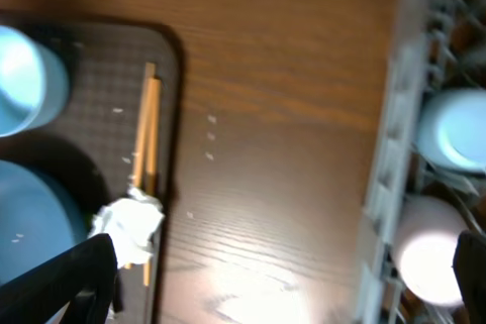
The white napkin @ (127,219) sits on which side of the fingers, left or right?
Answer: Left.
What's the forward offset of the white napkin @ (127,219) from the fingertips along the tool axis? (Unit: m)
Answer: Around 0.216 m.
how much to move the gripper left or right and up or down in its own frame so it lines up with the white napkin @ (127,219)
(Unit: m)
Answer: Left: 0.177 m; down: 0.156 m.
